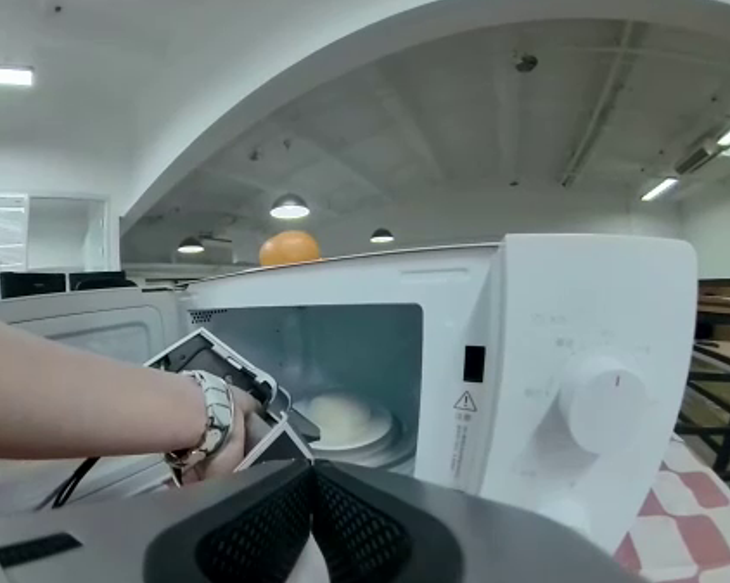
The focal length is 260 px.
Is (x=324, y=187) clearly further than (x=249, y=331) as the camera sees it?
Yes

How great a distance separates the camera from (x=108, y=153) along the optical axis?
1974 mm

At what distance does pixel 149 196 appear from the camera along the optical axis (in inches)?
79.28

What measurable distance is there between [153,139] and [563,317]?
3026 mm

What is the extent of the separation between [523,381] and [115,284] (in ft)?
4.749

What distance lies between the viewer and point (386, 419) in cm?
31.8

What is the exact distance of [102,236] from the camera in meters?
2.098

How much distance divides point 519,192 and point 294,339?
516.9cm

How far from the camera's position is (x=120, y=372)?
0.322 feet

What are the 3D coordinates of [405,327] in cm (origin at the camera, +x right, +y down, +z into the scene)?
(6.7, 5.8, 42.5)

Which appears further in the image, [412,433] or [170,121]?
[170,121]

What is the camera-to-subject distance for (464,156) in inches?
148.39

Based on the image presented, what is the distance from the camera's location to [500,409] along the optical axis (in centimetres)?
11.5

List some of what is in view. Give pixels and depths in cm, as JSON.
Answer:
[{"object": "plate", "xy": [377, 426], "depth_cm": 30.2}]

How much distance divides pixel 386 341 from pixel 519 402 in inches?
13.04

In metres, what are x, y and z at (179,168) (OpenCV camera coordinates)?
(-1.443, -1.066, 1.754)

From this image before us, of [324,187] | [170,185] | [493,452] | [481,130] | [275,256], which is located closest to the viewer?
[493,452]

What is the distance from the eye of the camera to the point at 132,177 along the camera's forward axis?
6.868ft
